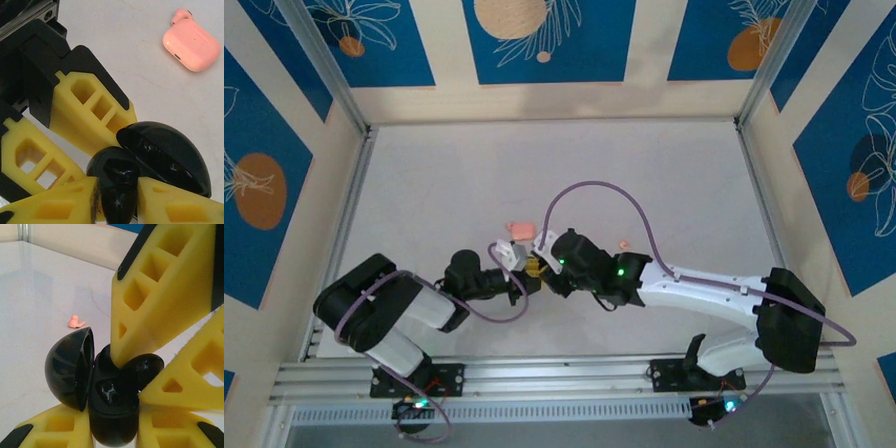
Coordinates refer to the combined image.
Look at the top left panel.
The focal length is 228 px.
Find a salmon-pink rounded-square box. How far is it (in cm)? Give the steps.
Position in the image: (191, 47)
Endpoints: (171, 24), (211, 64)
Size in the image = sqrt((211 - 171)^2 + (64 - 24)^2) = 57 px
Real size: about 6.2 cm
Depth = focal length * real size / size in the image = 228 * 6.2 / 57 = 24.8 cm
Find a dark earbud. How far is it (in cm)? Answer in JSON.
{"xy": [120, 193], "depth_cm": 8.4}
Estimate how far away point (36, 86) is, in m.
0.10
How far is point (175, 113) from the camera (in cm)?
23.5
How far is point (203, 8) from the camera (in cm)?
28.0
